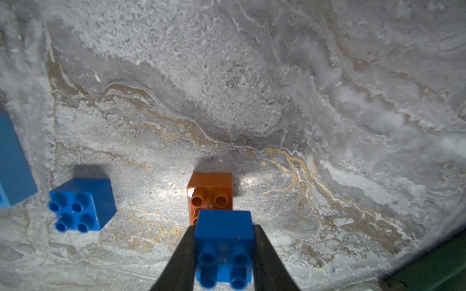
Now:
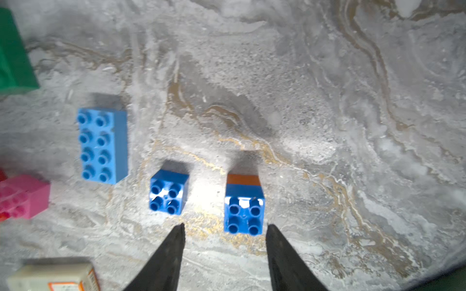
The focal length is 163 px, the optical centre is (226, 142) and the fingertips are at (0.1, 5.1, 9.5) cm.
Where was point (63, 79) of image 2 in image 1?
out of view
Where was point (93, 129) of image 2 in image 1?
out of view
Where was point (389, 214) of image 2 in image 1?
[365, 182]
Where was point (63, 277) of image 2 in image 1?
out of view
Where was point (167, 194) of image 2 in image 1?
[71, 208]
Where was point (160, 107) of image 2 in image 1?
[46, 99]
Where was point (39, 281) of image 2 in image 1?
out of view
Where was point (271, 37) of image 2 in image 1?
out of view
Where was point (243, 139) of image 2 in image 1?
[160, 121]
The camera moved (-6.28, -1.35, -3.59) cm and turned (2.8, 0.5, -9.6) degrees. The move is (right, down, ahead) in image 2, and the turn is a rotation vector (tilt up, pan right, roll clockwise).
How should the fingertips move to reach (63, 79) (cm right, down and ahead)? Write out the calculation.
Match in image 1: out of view, so can't triangulate
Estimated depth ≈ 15.4 cm
Right of the camera ≈ -15.4 cm
Down from the camera ≈ -5.6 cm
Offset = (right, down, depth) − fingertips = (-15.4, -5.6, 15.4) − (0.1, 5.1, 9.5) = (-15.5, -10.7, 5.9) cm
Is that point where the fingertips would close? no
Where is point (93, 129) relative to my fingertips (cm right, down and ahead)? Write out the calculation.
Match in image 1: out of view, so can't triangulate
Estimated depth ≈ 14.3 cm
Right of the camera = (x − centre x) × depth / focal length = (93 − 226) × 14.3 / 163 = -11.7 cm
Down from the camera = (y − centre y) × depth / focal length = (129 − 142) × 14.3 / 163 = -1.1 cm
Offset = (right, down, depth) − fingertips = (-11.7, -1.1, 14.3) − (0.1, 5.1, 9.5) = (-11.8, -6.2, 4.8) cm
Is that point where the fingertips would close? no
